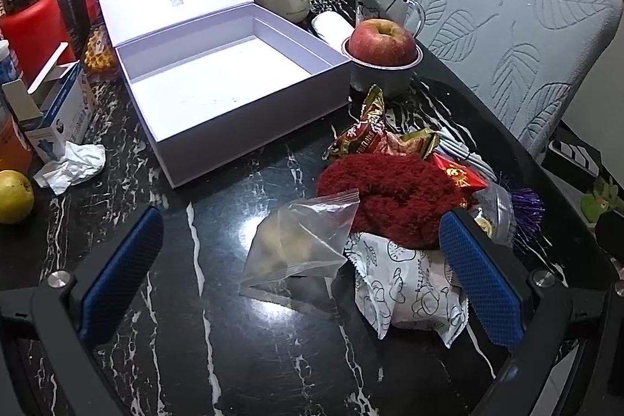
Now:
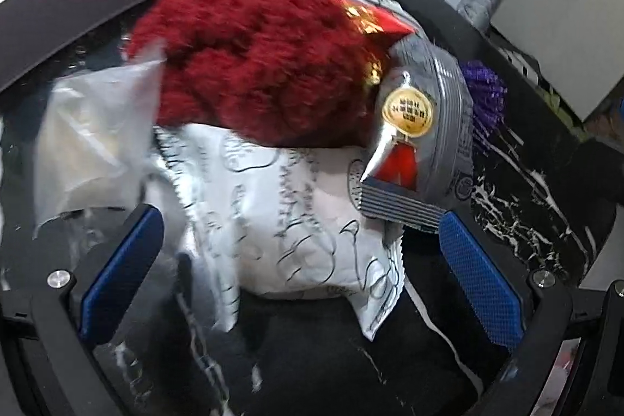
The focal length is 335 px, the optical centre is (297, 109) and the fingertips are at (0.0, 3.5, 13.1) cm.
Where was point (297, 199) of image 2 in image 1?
[424, 275]
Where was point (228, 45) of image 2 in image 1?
[393, 196]
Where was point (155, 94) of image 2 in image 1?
[352, 219]
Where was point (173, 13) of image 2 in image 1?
[356, 170]
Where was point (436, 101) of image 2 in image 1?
[494, 225]
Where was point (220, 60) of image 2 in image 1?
[388, 204]
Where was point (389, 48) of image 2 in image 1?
[472, 193]
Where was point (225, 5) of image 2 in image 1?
[391, 173]
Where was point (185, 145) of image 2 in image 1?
[356, 244]
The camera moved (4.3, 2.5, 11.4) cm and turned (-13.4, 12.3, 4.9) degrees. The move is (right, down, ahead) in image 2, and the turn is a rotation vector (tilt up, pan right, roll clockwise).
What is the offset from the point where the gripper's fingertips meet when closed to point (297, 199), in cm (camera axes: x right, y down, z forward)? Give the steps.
In image 1: (424, 275)
Lens distortion: too large to triangulate
Estimated depth ≈ 10.0 cm
Right of the camera = (x - centre x) · depth / focal length = (297 - 297) · 10.0 / 335 = 0.0 cm
Down from the camera = (y - centre y) · depth / focal length = (199 - 109) · 10.0 / 335 = 2.7 cm
Offset = (right, down, depth) - fingertips = (0.0, 2.7, 10.0) - (0.0, 3.5, 13.1) = (0.0, -0.8, -3.1) cm
Between the fingers? maybe
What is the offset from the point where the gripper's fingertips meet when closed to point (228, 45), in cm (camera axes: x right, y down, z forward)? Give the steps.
In image 1: (393, 196)
Lens distortion: too large to triangulate
Estimated depth ≈ 11.4 cm
Right of the camera = (x - centre x) · depth / focal length = (228 - 297) · 11.4 / 335 = -2.3 cm
Down from the camera = (y - centre y) · depth / focal length = (45 - 109) · 11.4 / 335 = -2.2 cm
Offset = (right, down, depth) - fingertips = (-2.3, -2.2, 11.4) - (0.0, 3.5, 13.1) = (-2.3, -5.7, -1.7) cm
Between the fingers? no
